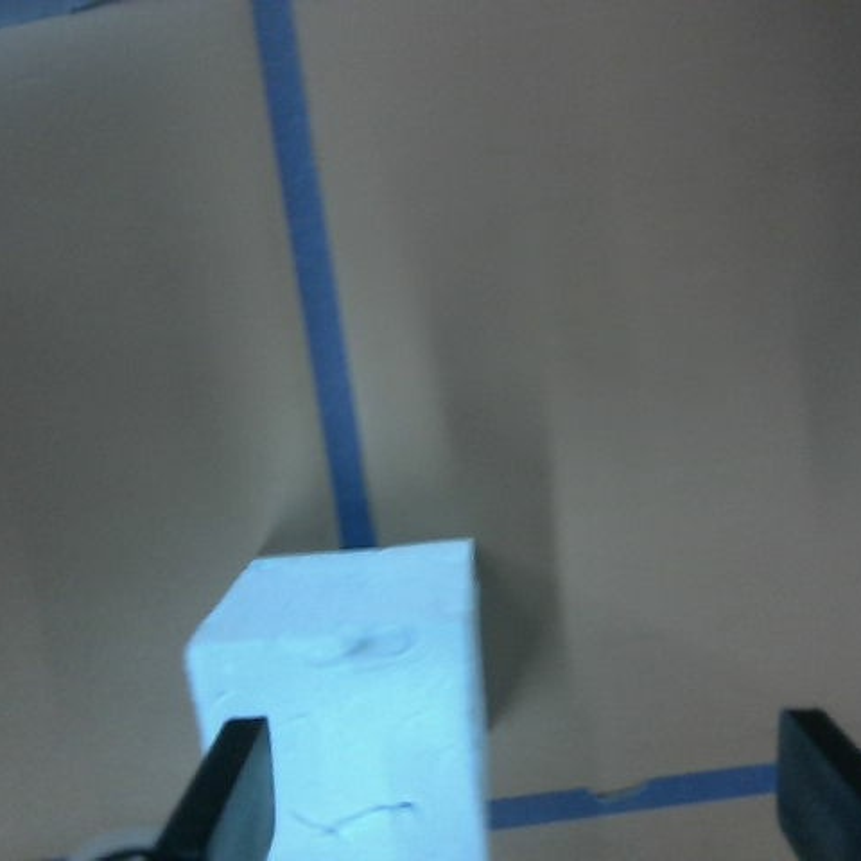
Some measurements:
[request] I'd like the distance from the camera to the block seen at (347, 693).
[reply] 0.174 m
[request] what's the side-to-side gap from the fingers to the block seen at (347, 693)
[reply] left 0.035 m
